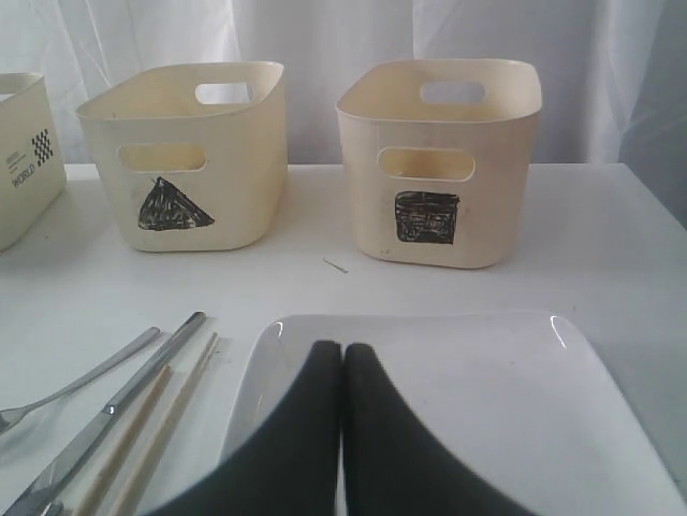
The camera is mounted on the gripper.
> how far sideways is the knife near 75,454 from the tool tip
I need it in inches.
Left by 6.6 inches.
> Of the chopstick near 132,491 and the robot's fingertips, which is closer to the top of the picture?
The robot's fingertips.
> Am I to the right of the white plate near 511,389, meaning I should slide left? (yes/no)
No.
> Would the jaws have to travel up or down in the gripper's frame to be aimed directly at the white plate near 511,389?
Down.
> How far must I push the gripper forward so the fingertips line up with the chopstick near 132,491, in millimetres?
Around 144 millimetres.
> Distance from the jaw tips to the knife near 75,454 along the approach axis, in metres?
Around 0.173 metres.
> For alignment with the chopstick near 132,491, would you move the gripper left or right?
Left.
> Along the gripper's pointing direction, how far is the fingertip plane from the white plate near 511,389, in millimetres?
Around 211 millimetres.
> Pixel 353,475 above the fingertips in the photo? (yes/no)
No.
